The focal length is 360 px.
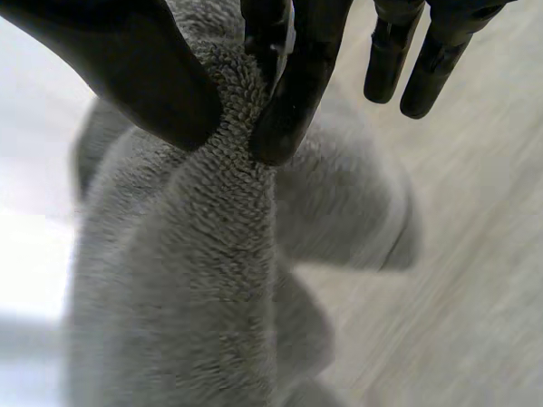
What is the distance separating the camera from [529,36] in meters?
0.627

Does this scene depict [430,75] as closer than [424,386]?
Yes

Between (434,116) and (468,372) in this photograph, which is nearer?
(468,372)

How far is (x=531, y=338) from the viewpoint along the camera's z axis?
0.495 m

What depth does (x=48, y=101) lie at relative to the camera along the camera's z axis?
0.731 meters

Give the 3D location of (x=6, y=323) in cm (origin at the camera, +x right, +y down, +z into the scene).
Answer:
(-32.3, 14.6, 43.6)

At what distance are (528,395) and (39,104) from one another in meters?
0.969

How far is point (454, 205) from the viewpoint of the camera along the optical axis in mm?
614

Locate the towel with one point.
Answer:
[205, 283]

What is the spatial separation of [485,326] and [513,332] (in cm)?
3.5

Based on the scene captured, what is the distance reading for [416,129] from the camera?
27.63 inches

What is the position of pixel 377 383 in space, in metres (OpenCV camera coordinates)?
(0.177, 0.302, 0.597)

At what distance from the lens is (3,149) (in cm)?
68.4

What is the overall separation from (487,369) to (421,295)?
13.5cm

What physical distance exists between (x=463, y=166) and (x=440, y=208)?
3.41 inches

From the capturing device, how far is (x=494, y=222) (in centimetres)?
56.8

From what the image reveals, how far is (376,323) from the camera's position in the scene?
630 mm
